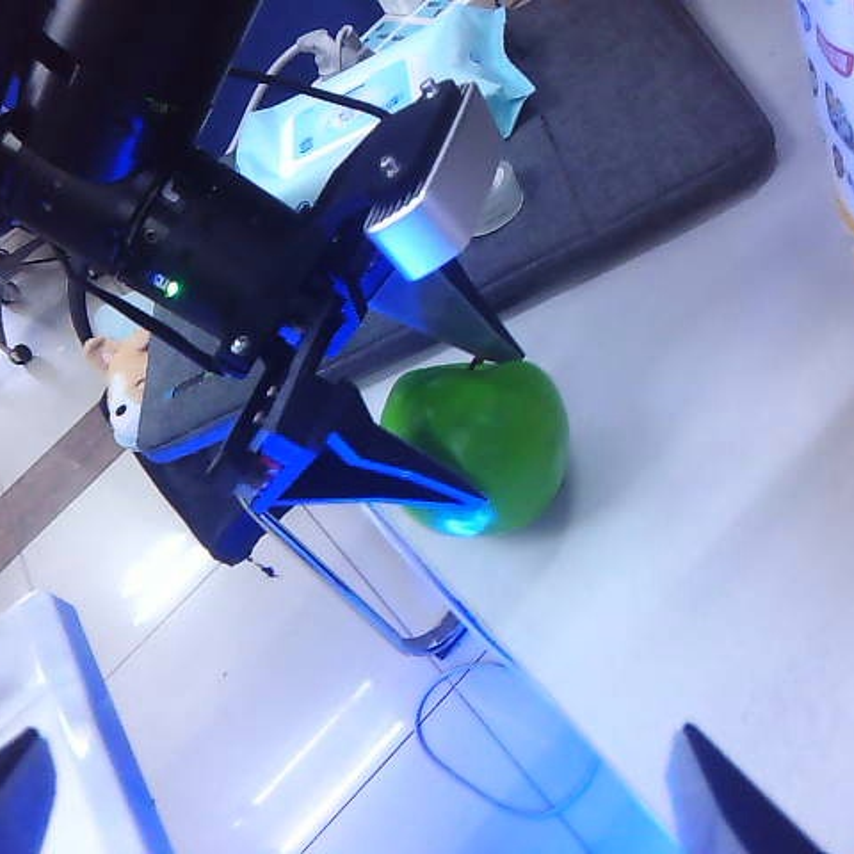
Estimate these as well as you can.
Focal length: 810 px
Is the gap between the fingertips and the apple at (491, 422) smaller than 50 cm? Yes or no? yes
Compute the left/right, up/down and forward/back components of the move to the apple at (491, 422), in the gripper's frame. 2.6 cm right, then 8.5 cm down, then 21.1 cm forward
